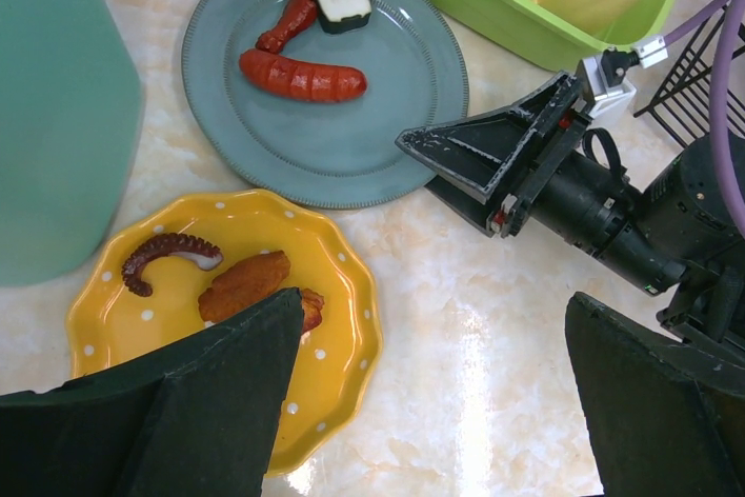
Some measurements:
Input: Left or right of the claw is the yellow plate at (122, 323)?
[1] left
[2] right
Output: [1] left
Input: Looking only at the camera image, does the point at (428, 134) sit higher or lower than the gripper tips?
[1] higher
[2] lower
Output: [1] higher
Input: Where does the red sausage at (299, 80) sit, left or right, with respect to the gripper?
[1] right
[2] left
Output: [2] left
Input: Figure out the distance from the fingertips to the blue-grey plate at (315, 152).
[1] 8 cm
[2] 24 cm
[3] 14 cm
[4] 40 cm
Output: [2] 24 cm
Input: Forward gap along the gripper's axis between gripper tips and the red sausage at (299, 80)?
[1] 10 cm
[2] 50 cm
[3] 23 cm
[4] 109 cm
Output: [3] 23 cm
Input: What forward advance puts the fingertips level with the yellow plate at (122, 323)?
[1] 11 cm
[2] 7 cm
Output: [2] 7 cm
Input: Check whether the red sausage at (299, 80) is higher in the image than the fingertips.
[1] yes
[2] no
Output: [1] yes
